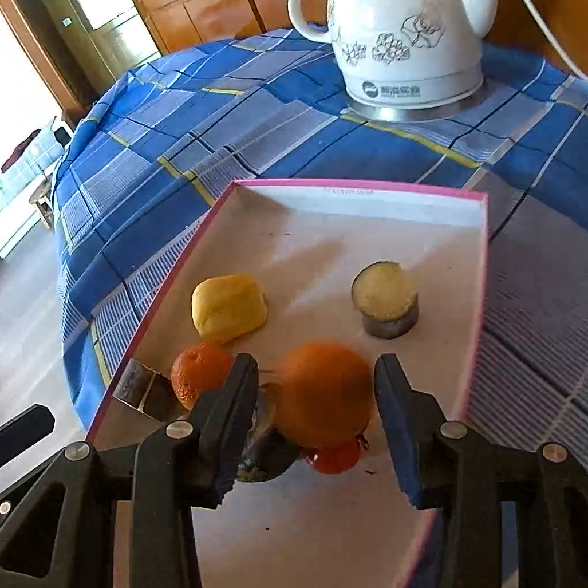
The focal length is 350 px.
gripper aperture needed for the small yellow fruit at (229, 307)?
45 mm
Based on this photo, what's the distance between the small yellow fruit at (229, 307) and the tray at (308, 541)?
135 mm
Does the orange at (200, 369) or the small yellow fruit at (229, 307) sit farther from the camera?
the small yellow fruit
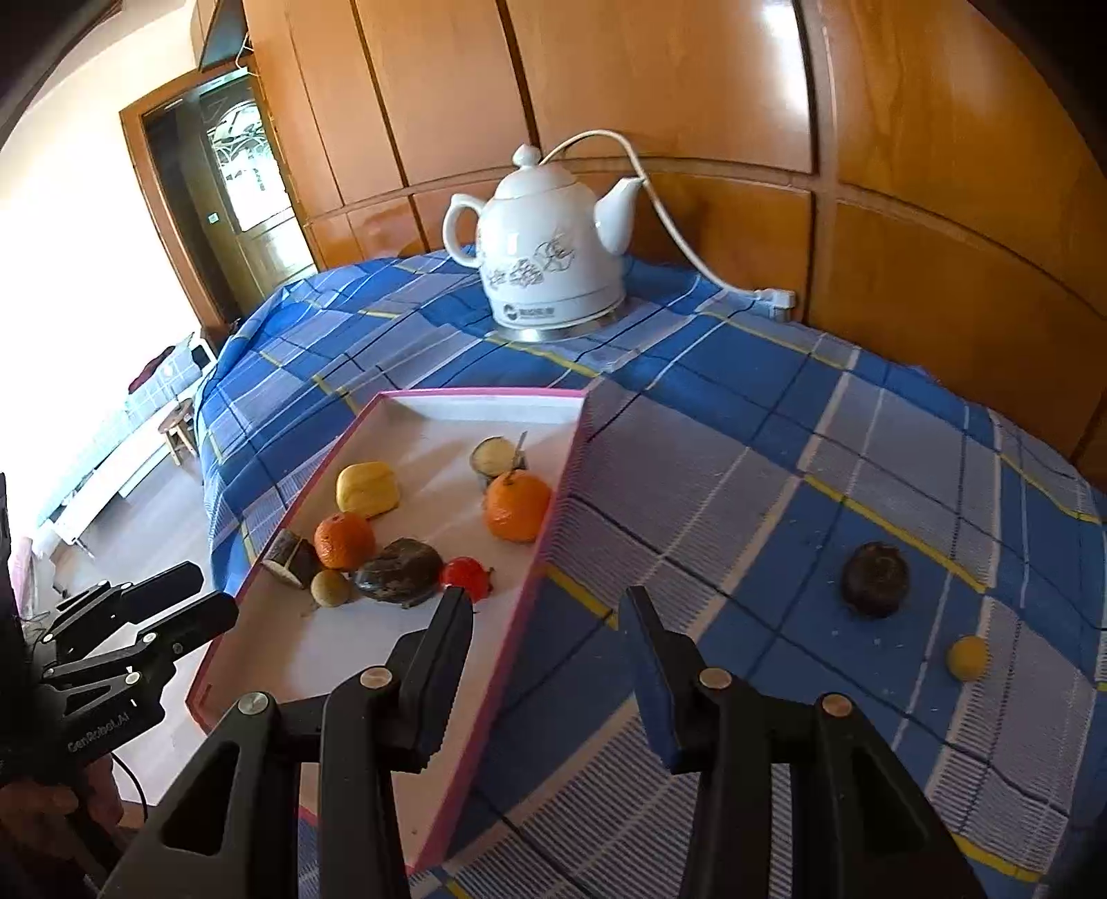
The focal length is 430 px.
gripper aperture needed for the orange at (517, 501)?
35 mm
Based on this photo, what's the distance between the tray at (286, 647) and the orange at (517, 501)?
178 mm
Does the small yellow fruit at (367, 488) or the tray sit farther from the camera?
the small yellow fruit
